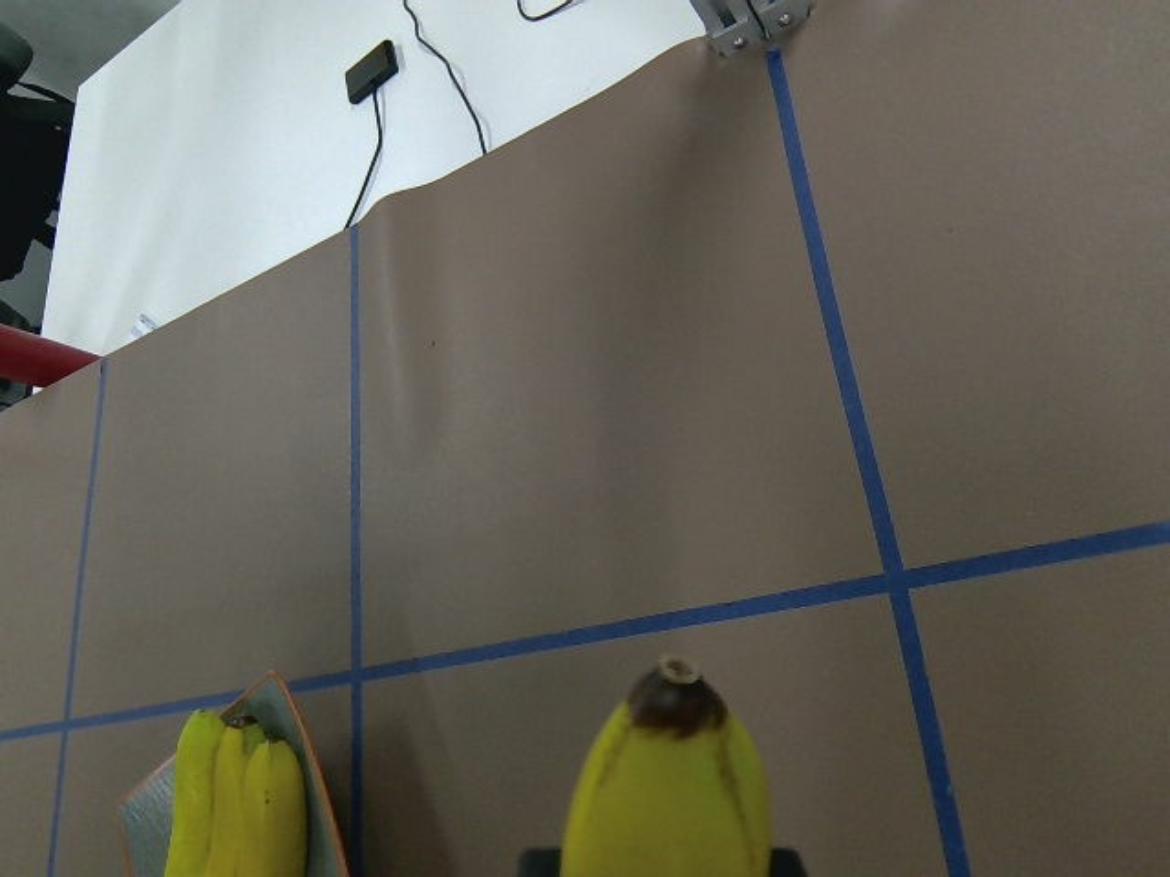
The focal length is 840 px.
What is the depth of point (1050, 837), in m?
0.384
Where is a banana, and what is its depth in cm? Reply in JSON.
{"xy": [671, 786], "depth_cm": 12.9}
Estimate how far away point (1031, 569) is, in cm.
41.5
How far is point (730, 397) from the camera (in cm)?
52.5
